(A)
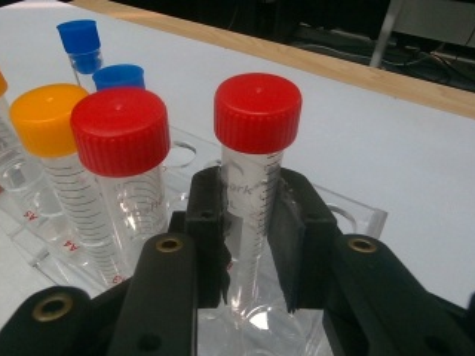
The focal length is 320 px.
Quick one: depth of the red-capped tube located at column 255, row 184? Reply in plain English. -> About 0.079 m from the camera.
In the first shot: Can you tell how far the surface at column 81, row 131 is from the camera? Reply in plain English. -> I'd estimate 0.063 m.
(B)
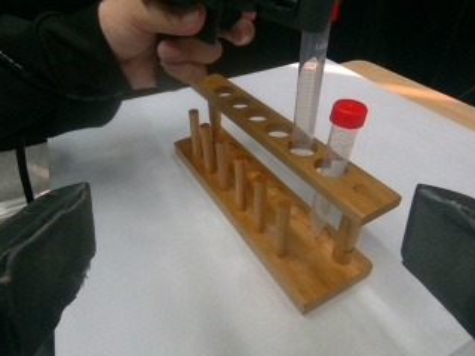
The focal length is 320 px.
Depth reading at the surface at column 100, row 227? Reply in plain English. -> About 0.302 m from the camera.
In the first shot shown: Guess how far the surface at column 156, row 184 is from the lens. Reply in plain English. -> It's 0.077 m away.
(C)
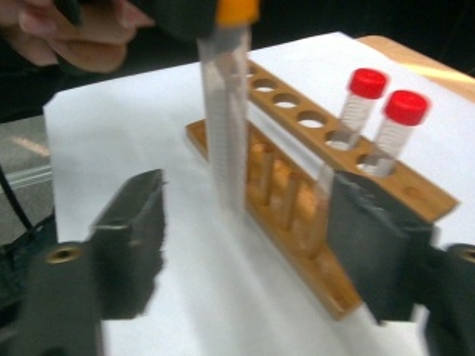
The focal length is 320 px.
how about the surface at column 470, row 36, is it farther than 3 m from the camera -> no
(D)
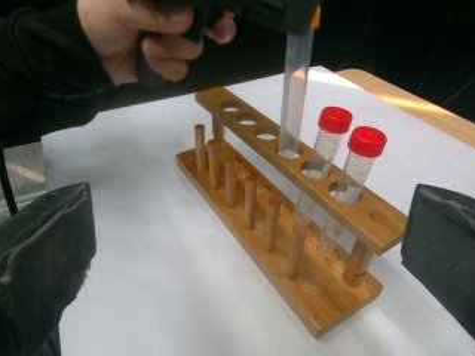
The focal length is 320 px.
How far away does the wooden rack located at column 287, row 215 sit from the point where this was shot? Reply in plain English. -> About 0.310 m.
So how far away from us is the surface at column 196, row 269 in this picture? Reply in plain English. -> Close to 0.278 m.
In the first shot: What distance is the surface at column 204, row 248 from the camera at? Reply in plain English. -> 0.074 m.
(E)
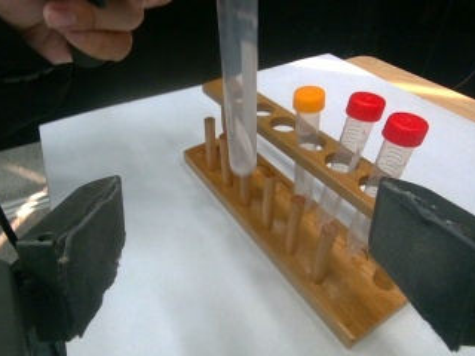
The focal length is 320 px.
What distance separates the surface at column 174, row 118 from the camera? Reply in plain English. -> It's roughly 0.441 m from the lens.
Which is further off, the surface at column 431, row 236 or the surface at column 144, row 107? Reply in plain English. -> I'd go with the surface at column 144, row 107.
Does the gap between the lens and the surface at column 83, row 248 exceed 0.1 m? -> no
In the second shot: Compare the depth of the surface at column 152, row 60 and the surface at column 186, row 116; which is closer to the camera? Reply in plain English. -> Going with the surface at column 152, row 60.
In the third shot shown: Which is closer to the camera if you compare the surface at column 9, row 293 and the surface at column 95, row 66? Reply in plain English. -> The surface at column 95, row 66 is the nearer one.
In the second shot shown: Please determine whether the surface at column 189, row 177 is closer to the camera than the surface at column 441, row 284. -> no
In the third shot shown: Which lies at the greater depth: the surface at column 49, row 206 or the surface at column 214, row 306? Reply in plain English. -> That's the surface at column 49, row 206.
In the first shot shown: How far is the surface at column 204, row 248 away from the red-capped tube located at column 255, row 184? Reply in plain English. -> Around 0.020 m, point to point.
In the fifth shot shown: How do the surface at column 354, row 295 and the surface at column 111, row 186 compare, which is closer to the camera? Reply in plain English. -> The nearer one is the surface at column 111, row 186.
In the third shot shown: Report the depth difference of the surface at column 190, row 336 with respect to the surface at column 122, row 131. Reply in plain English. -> That's about -0.160 m.
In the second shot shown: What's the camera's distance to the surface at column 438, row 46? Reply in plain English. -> About 1.337 m from the camera.
